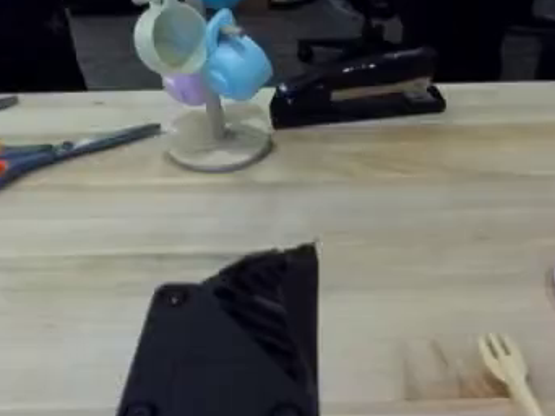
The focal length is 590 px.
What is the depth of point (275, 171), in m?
0.55
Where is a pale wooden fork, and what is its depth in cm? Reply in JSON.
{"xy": [502, 353], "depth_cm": 39.0}
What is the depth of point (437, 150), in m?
0.57
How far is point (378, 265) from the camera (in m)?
0.46
